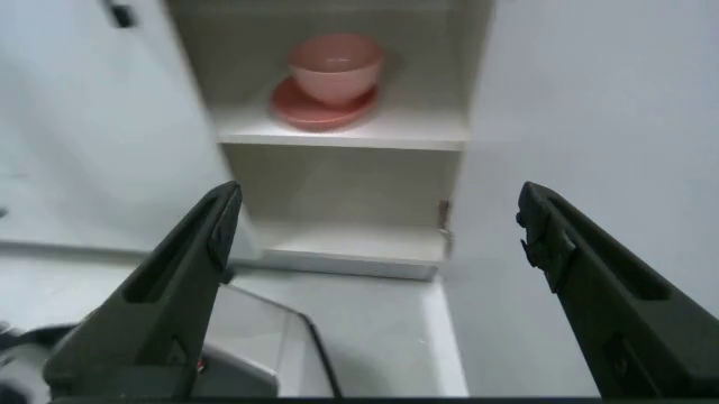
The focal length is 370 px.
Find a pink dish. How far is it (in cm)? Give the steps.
Position in the image: (312, 117)
Edge pixels: (272, 101), (366, 112)
Span in pixels = √((366 - 272)² + (112 - 101)²) = 95 px
Real span ≈ 14.7 cm
Depth = focal length × real span / span in pixels = 370 × 14.7 / 95 = 57.3 cm
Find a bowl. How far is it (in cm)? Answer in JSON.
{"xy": [335, 61], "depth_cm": 59.1}
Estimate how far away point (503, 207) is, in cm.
39.3
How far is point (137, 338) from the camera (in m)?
0.07
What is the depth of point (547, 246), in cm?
10.9
